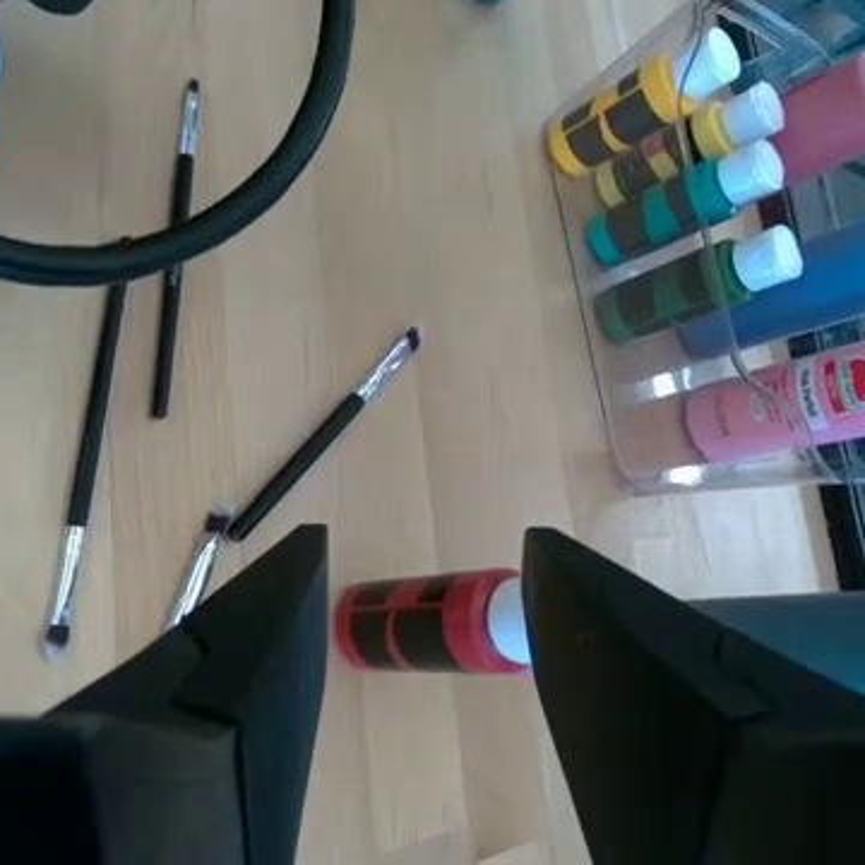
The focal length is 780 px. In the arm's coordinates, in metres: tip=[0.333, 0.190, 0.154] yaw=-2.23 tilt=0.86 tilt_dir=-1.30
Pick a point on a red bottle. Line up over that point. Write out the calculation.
Red bottle: at (426, 625)
Going straight down, the gripper lands at: (86, 615)
Offset right in the picture ~ 0.097 m
Offset up in the picture ~ -0.002 m
Picture right, in the arm's axes = (cos(yaw), sin(yaw)) = (cos(-2.23), sin(-2.23)) = (-0.612, -0.790)
Picture up, in the arm's axes = (-sin(yaw), cos(yaw)) = (0.790, -0.612)
Move = offset right * picture right + offset up * picture up = 0.097 * (-0.612, -0.790) + (-0.002) * (0.790, -0.612) = (-0.061, -0.075) m
Goal = tip + move = (0.333, 0.190) + (-0.061, -0.075) = (0.272, 0.115) m
Length of the move = sqrt((-0.061)**2 + (-0.075)**2) = 0.097 m
Lined up before moving (within 0.02 m)? 0.097 >= 0.02, so no
